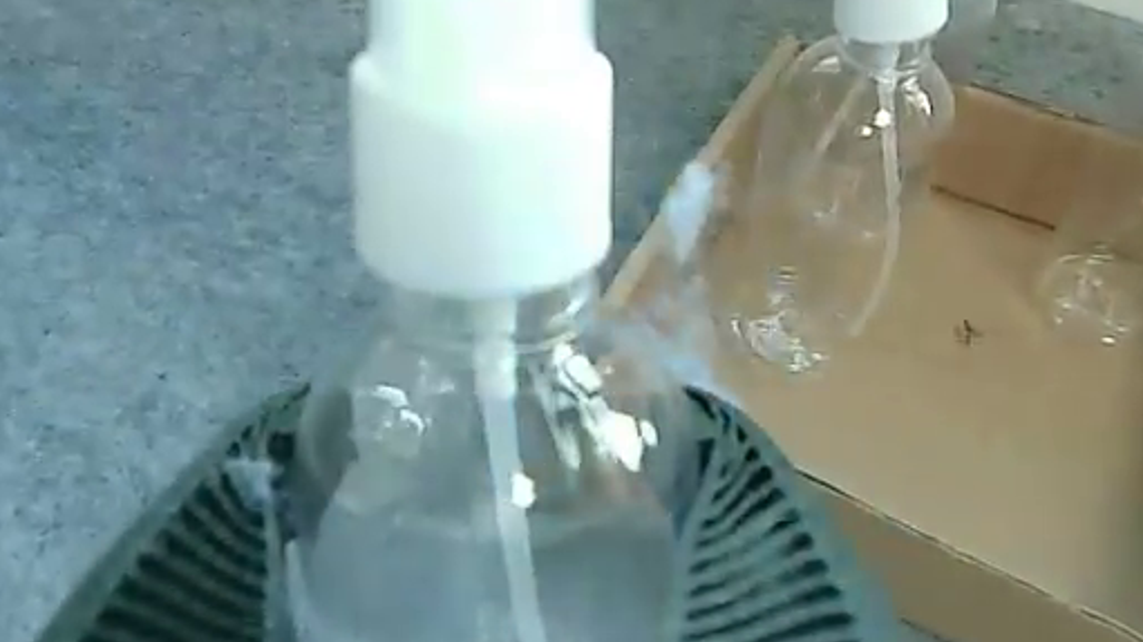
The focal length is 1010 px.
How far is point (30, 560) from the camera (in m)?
0.24
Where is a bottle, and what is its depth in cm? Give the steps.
Position in the image: (862, 106)
Edges: (787, 70), (952, 119)
Size in the image = sqrt((952 - 787)^2 + (119 - 70)^2) = 172 px
Actual size: about 3.8 cm
Distance from the camera = focal length * actual size / size in the image = 1010 * 3.8 / 172 = 22.3 cm
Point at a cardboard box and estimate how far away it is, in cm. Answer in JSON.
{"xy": [1016, 470], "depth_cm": 25.8}
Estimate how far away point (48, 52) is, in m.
0.38
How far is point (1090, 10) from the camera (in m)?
0.41
